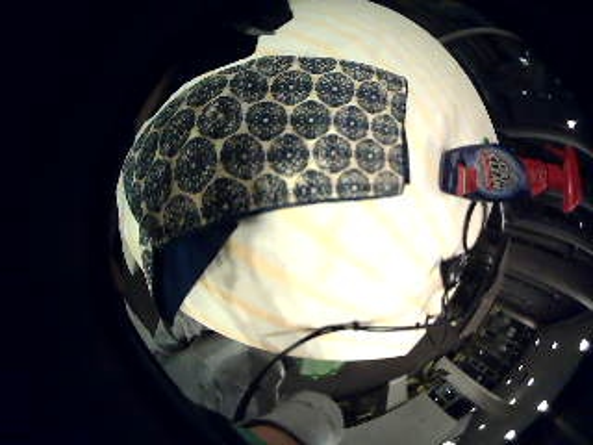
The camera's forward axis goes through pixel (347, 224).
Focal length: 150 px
### Which is further off, the spot at (343, 214) or the spot at (267, 102)?
spot at (343, 214)

### Compute the depth of the spot at (249, 106) in camera coordinates. [centimetres]
9.4

### which one closer to camera, the spot at (251, 112) or the spot at (456, 212)?
spot at (251, 112)

### How far from the camera would you say the spot at (317, 295) is, in centimetres?
18.2

